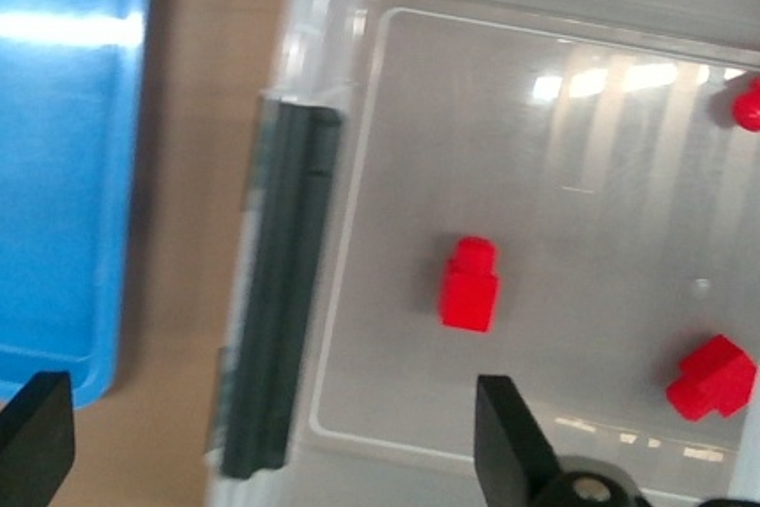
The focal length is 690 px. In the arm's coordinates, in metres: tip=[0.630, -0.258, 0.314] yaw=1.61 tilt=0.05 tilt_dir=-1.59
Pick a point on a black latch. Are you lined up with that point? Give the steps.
Black latch: pixel (278, 290)
Where the gripper would land: (311, 266)
Error right in the picture ≈ -0.014 m
Error up in the picture ≈ -0.010 m
Picture right, in the arm's axes = (cos(yaw), sin(yaw)) = (cos(1.61), sin(1.61)) = (-0.039, 0.999)
Picture up, in the arm's axes = (-sin(yaw), cos(yaw)) = (-0.999, -0.039)
Move = error right * picture right + error up * picture up = -0.014 * (-0.039, 0.999) + (-0.010) * (-0.999, -0.039) = (0.011, -0.014) m
Goal = tip + move = (0.630, -0.258) + (0.011, -0.014) = (0.641, -0.272) m
Length of the move = sqrt(0.011^2 + (-0.014)^2) = 0.018 m
Lined up (within 0.02 m)? 0.018 < 0.02, so yes
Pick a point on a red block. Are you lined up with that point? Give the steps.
Red block: pixel (469, 283)
Where the gripper would land: (311, 266)
Error right in the picture ≈ 0.091 m
Error up in the picture ≈ -0.043 m
Picture right, in the arm's axes = (cos(yaw), sin(yaw)) = (cos(1.61), sin(1.61)) = (-0.039, 0.999)
Picture up, in the arm's axes = (-sin(yaw), cos(yaw)) = (-0.999, -0.039)
Move = error right * picture right + error up * picture up = 0.091 * (-0.039, 0.999) + (-0.043) * (-0.999, -0.039) = (0.039, 0.093) m
Goal = tip + move = (0.630, -0.258) + (0.039, 0.093) = (0.669, -0.165) m
Length of the move = sqrt(0.039^2 + 0.093^2) = 0.101 m
Lined up (within 0.02 m)? 0.101 >= 0.02, so no
